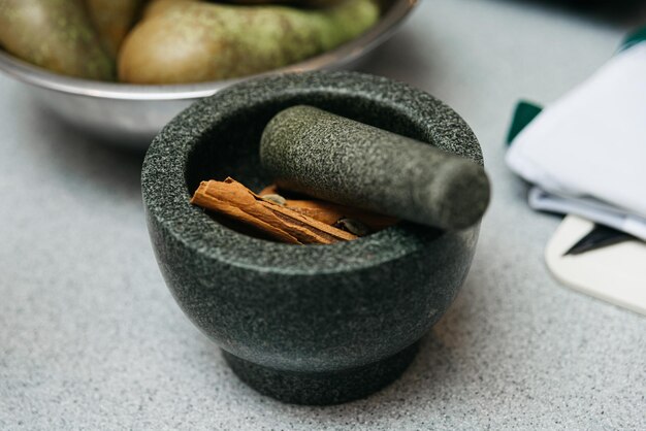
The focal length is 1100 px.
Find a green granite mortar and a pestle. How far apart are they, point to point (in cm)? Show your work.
Green granite mortar: at (302, 285), depth ≈ 40.8 cm
Pestle: at (372, 169), depth ≈ 42.7 cm
Gap across the image ≈ 5.1 cm
Depth gap = 42.7 − 40.8 = 1.9 cm
Straight-line distance = √(gap across the image² + depth gap²) = √(5.1² + 1.9²) = 5.4 cm
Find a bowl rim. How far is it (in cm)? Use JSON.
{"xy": [259, 251], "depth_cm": 41.7}
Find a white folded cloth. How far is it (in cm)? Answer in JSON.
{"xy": [591, 146], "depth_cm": 56.0}
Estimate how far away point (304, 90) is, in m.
0.497
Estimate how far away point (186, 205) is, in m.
0.438
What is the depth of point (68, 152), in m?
0.657
